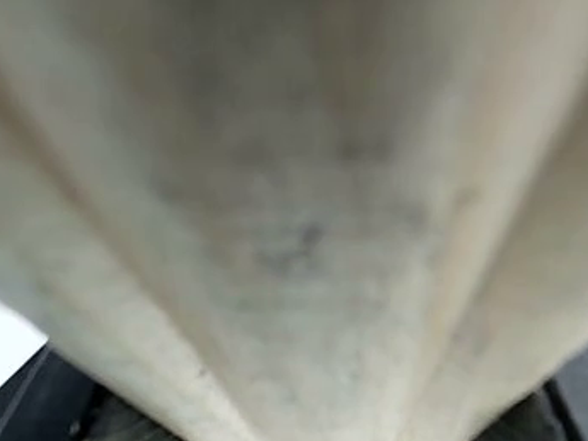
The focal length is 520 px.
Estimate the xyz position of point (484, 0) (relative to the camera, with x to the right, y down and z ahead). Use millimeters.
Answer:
(14, -16, 35)

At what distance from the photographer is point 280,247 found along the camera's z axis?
0.155 feet

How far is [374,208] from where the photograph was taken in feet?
0.143

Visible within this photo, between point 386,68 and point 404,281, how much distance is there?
22mm

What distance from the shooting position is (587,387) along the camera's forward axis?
0.193ft

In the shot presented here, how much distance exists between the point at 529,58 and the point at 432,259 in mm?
19

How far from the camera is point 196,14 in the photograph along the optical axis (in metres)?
0.036

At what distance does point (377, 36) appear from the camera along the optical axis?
36 millimetres

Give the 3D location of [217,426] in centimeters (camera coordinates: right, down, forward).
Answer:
(-1.0, 2.7, 6.9)

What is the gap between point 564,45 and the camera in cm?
3.8

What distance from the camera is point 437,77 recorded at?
0.038 meters

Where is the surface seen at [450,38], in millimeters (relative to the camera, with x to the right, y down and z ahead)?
(11, -13, 36)

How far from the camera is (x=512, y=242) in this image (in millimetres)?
47

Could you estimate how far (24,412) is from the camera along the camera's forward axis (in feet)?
0.208

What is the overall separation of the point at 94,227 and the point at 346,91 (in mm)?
27
